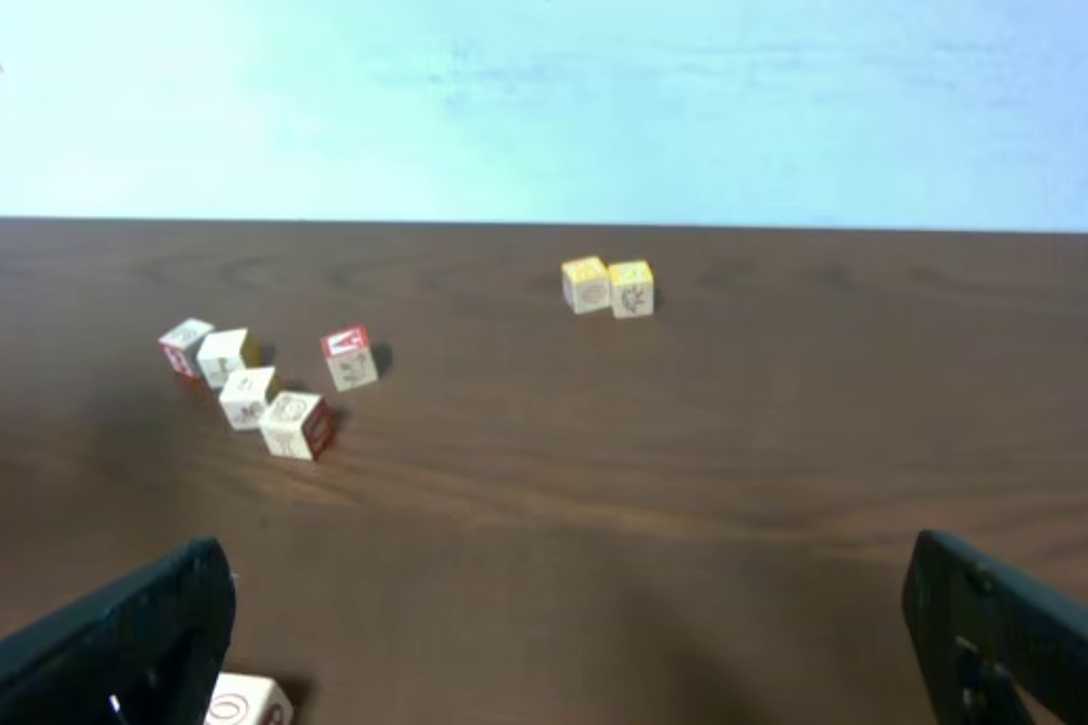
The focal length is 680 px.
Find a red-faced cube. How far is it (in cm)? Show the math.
Location: (179, 343)
Endpoints: (176, 370), (191, 320)
Size in the image = √((191 − 176)² + (370 − 320)²) = 52 px
True size ≈ 3.9 cm
Depth = focal length × true size / size in the image = 680 × 3.9 / 52 = 51.0 cm
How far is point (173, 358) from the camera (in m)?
0.503
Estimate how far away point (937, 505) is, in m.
0.360
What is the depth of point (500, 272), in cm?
59.4
